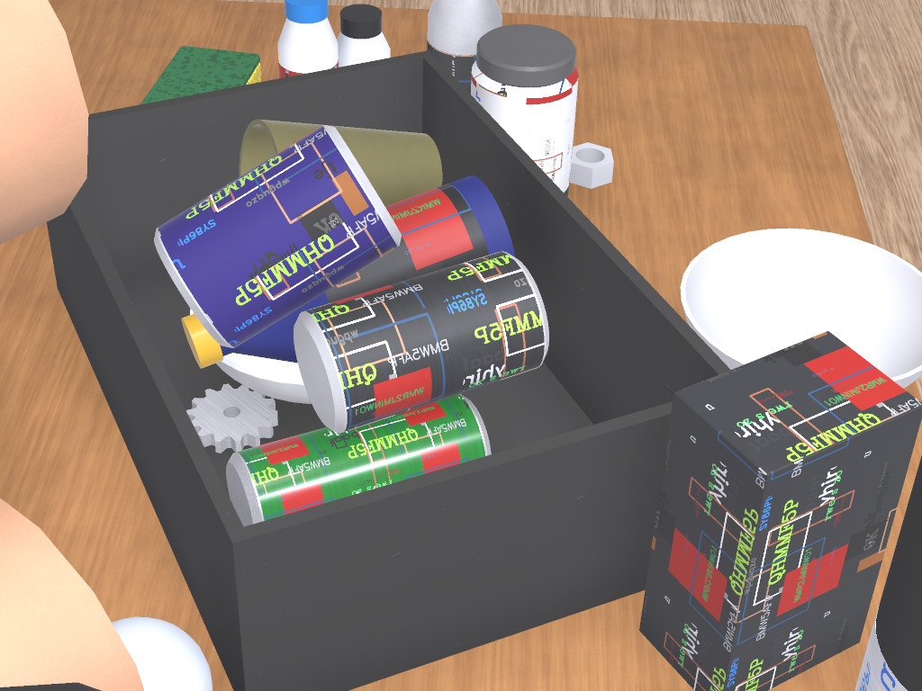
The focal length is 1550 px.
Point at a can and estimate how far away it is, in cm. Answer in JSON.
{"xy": [276, 237], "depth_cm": 77.1}
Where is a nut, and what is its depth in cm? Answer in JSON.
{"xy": [591, 166], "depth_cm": 110.2}
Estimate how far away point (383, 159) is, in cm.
88.9
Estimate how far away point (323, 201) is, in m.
0.771
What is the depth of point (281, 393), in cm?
86.5
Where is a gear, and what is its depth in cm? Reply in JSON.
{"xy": [233, 417], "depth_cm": 88.3}
